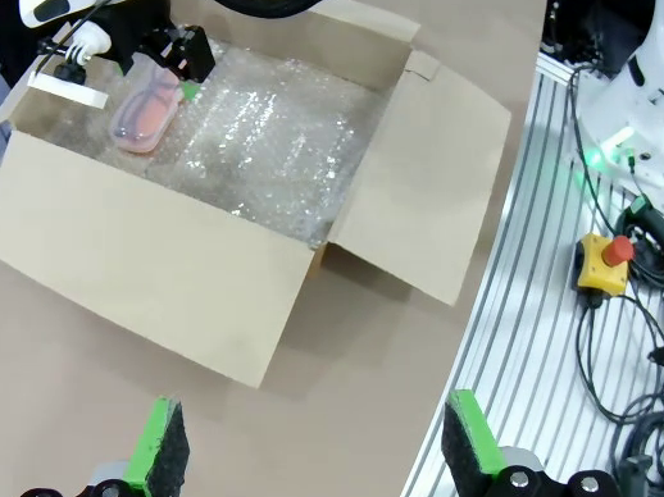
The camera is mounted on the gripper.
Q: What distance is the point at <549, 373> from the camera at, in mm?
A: Somewhere near 606 millimetres.
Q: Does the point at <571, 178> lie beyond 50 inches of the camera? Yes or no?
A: no
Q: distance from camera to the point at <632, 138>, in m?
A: Somewhere near 0.681 metres.
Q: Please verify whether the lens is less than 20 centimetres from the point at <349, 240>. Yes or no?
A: no
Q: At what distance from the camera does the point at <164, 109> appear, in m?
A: Close to 0.494 metres.
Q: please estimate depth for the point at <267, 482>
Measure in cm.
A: It's roughly 39.2 centimetres from the lens.
